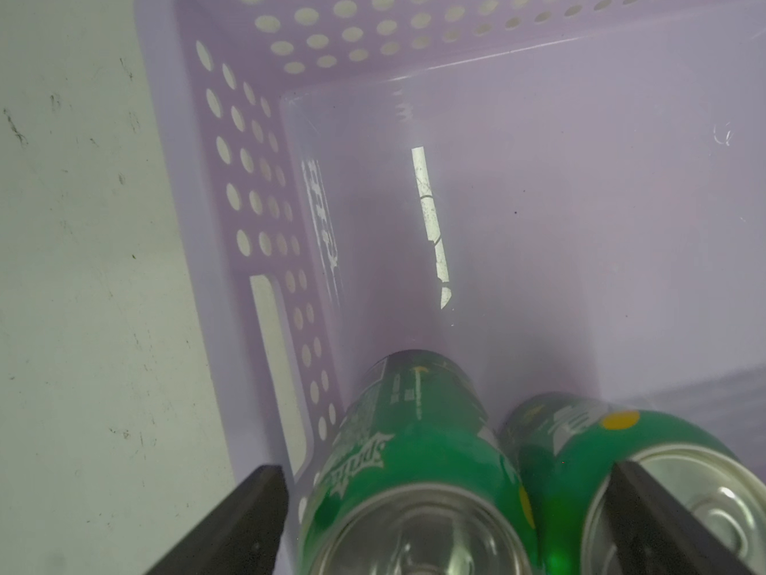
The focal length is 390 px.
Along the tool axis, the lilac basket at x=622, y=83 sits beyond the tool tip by 0.157 meters.
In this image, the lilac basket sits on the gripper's right.
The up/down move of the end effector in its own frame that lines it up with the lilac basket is 0.070 meters up.
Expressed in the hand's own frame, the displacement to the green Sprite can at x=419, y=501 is 0.001 meters left, 0.001 meters down and 0.007 meters back.
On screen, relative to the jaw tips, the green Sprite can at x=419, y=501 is lower.
